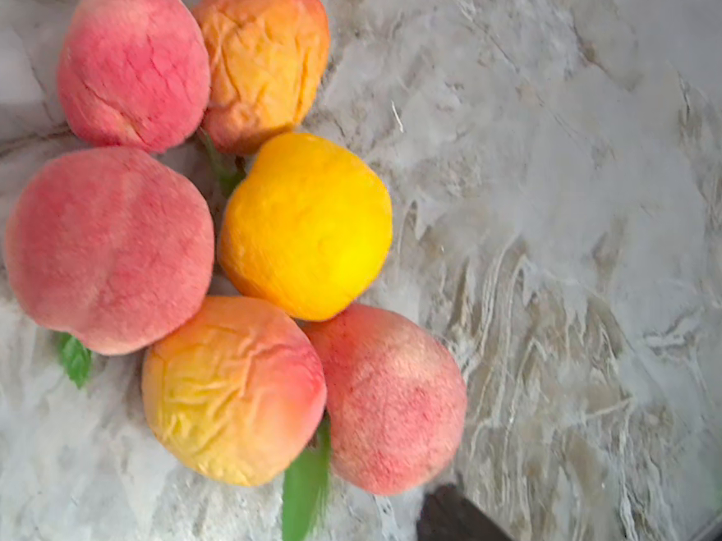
1. For my depth test, please say which of point <342, 515> and point <371, 227> is the farther object.
Point <342, 515>
2. Tell which is farther away: point <489, 80> or point <715, 18>.
Point <715, 18>
3. dist point <660, 367> to point <351, 137>?
302 mm
4. Say the depth of point <401, 25>.
351 mm
5. Which of point <351, 137> and point <660, 367> is the camera farther from?
Point <660, 367>
6. How much distance lies between point <401, 25> and point <489, 80>, point to point?
79 mm
7. What's the spatial distance between point <342, 515> and point <371, 227>?
144 mm
